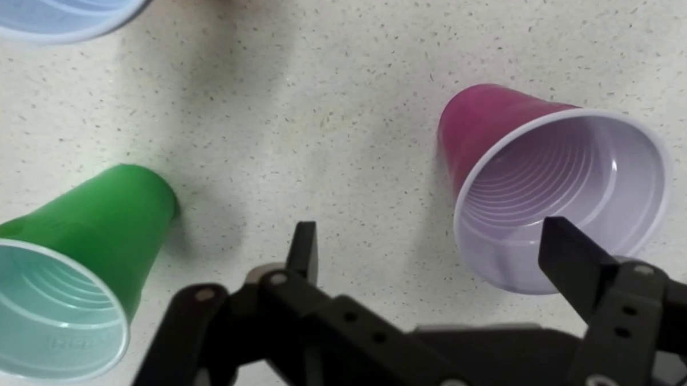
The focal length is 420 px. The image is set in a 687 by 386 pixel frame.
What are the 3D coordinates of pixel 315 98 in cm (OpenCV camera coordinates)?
(-1.8, -6.1, 26.8)

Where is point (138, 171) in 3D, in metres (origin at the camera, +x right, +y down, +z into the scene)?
(-0.135, -0.014, 0.279)

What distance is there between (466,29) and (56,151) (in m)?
0.276

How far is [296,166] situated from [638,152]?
0.194 m

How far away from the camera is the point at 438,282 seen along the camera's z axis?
33.1 centimetres

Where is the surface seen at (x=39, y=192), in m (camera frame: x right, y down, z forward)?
(-0.212, 0.000, 0.296)

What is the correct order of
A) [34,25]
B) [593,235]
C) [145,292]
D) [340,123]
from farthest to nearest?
1. [145,292]
2. [340,123]
3. [593,235]
4. [34,25]

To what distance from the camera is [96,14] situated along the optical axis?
5.59 inches

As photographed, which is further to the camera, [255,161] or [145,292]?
[145,292]

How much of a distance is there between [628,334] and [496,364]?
0.089ft

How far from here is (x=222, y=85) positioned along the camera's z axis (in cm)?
26.4

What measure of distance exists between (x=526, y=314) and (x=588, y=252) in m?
0.245

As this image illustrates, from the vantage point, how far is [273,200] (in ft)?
0.982

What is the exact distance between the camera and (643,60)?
25.9 centimetres

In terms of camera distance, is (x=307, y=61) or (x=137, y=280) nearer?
(x=137, y=280)

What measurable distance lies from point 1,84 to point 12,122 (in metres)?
0.024

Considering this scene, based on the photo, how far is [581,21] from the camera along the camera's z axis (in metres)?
0.249

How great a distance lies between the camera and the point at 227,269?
1.072 ft

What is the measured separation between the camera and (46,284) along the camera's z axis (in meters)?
0.234

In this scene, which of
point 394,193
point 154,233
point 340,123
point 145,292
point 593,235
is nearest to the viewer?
point 593,235

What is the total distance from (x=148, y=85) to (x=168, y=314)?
0.670ft

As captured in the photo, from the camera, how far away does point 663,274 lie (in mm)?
114

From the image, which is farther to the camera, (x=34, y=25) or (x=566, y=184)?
(x=566, y=184)
